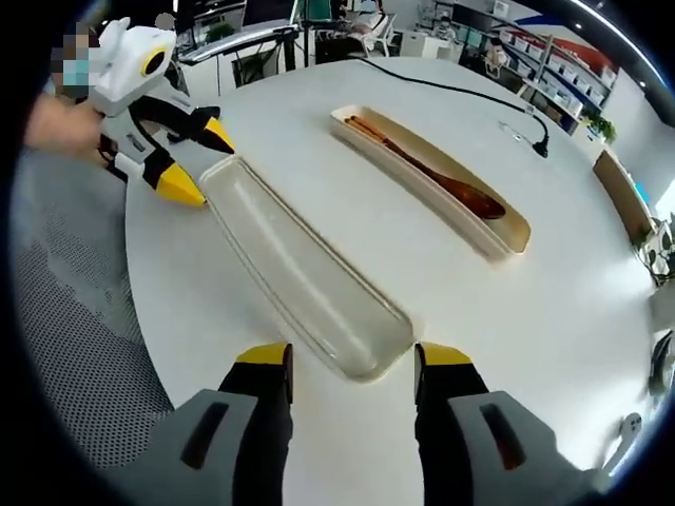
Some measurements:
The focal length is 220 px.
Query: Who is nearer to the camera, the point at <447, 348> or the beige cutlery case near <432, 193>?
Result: The point at <447, 348>.
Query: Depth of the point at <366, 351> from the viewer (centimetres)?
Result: About 12.6 cm.
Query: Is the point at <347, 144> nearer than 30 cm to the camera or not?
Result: Yes.
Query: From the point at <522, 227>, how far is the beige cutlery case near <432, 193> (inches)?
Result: About 3.5 in.
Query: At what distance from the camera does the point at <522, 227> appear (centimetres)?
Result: About 15.3 cm.
